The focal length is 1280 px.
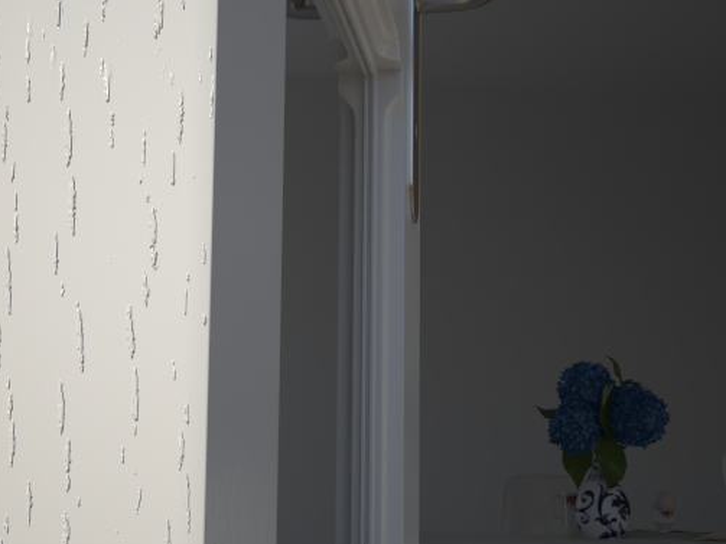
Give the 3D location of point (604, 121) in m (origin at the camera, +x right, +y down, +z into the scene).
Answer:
(1.10, -0.68, 5.98)

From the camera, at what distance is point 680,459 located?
228 inches

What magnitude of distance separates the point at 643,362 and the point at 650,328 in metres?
0.16

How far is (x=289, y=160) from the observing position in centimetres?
562

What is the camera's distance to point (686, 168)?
6.03 metres

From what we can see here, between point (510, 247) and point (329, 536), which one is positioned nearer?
point (329, 536)

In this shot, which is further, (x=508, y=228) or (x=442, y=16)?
(x=508, y=228)

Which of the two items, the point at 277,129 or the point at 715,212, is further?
the point at 715,212

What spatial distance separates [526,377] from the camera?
18.7ft

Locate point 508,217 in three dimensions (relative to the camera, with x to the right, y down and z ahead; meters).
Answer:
(0.65, -0.24, 5.80)

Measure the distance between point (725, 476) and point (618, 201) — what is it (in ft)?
10.8

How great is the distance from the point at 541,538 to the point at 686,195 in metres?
3.66

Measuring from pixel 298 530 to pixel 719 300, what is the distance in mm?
2197

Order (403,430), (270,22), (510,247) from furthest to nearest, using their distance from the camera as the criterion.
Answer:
(510,247) → (403,430) → (270,22)

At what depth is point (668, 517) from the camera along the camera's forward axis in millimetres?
2846

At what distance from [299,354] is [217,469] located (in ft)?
17.1

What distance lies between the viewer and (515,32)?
519cm

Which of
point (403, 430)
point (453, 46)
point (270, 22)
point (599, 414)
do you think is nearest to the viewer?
point (270, 22)

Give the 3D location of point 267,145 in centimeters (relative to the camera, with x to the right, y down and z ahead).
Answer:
(-3, -4, 36)

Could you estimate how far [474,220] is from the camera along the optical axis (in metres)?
5.76

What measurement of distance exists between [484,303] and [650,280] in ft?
2.59

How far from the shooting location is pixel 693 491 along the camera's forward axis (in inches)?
227

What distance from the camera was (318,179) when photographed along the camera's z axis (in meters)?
5.64
